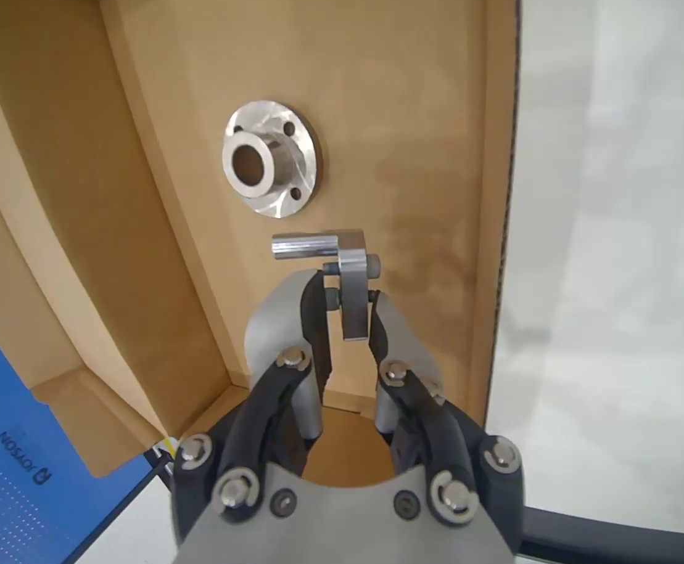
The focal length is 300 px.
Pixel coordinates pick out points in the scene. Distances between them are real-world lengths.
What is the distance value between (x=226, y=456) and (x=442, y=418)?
55 mm

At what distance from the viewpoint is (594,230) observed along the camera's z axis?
11.9 centimetres

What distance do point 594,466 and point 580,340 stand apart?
0.10 meters

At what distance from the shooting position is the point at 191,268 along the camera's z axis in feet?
0.72

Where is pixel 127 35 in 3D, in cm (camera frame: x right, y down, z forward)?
(-12.0, -13.9, 15.6)

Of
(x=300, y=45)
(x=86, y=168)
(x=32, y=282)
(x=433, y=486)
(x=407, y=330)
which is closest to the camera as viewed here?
(x=433, y=486)

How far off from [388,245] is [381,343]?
2.59 inches

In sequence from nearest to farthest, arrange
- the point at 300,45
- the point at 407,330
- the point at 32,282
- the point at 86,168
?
the point at 407,330 < the point at 300,45 < the point at 86,168 < the point at 32,282

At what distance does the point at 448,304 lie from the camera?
0.518 ft

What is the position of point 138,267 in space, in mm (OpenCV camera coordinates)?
(-135, -10, 188)

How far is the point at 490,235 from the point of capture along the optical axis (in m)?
0.13

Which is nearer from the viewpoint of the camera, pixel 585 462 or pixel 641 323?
pixel 641 323

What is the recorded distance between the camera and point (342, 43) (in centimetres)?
12.6

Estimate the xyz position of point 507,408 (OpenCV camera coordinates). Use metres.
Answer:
(0.098, 0.074, 0.171)

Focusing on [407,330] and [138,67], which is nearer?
[407,330]

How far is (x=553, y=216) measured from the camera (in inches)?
4.82

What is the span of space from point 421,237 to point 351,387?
0.12 meters

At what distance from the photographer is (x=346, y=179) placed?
0.15m

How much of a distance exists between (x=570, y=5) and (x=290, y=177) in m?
0.12

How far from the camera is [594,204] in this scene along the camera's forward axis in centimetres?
11.6

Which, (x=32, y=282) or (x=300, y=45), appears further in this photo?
(x=32, y=282)

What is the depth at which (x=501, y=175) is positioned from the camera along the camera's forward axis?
0.392 ft

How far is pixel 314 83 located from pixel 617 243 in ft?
0.48
